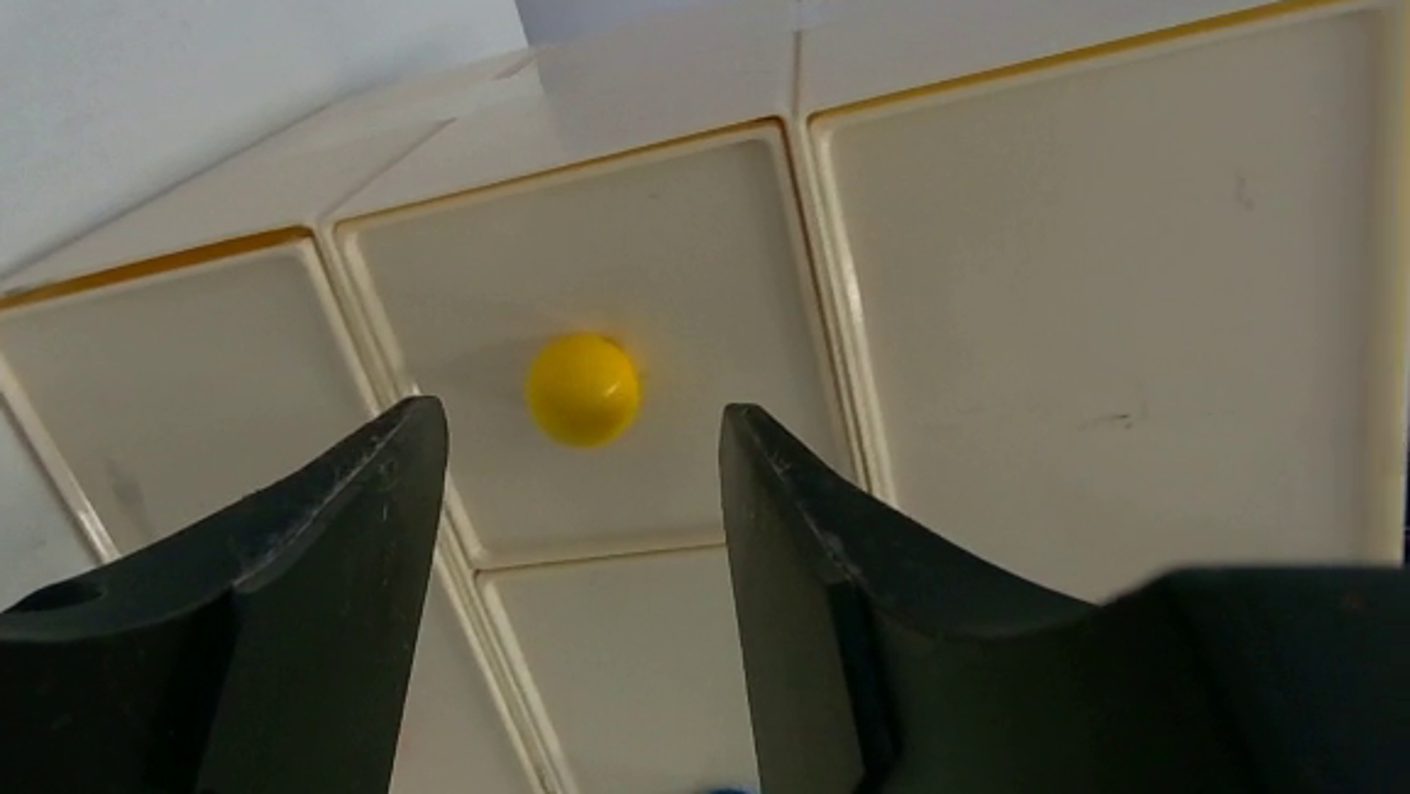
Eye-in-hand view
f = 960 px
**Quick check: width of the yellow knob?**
1.9 centimeters

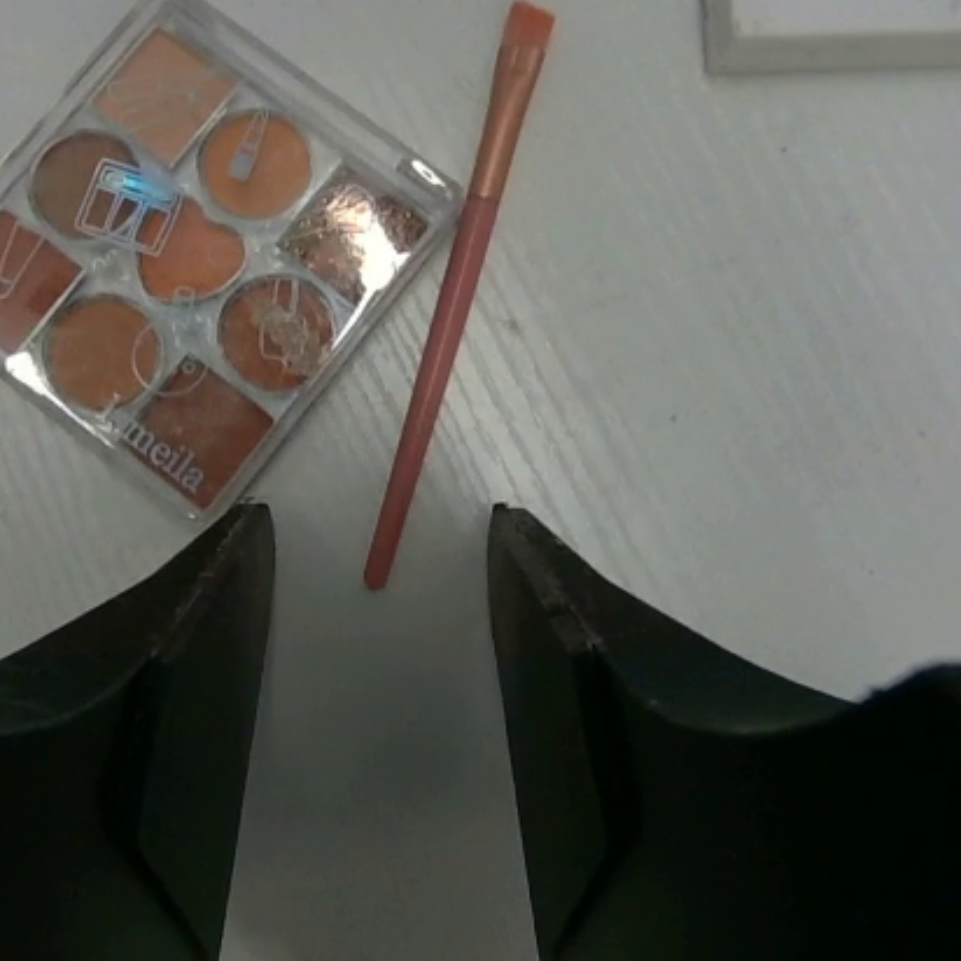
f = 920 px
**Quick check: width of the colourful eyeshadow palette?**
6.8 centimeters

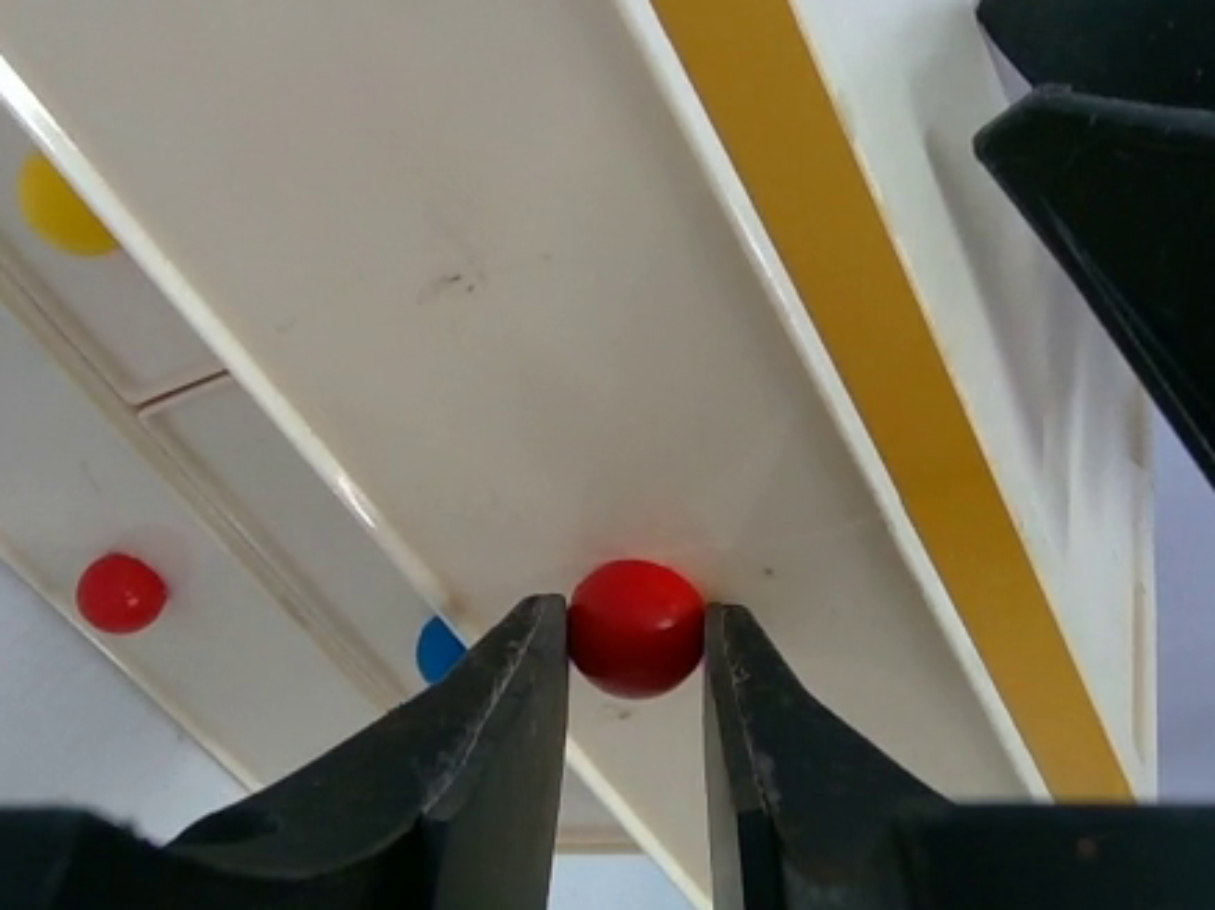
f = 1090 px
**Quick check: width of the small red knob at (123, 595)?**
1.9 centimeters

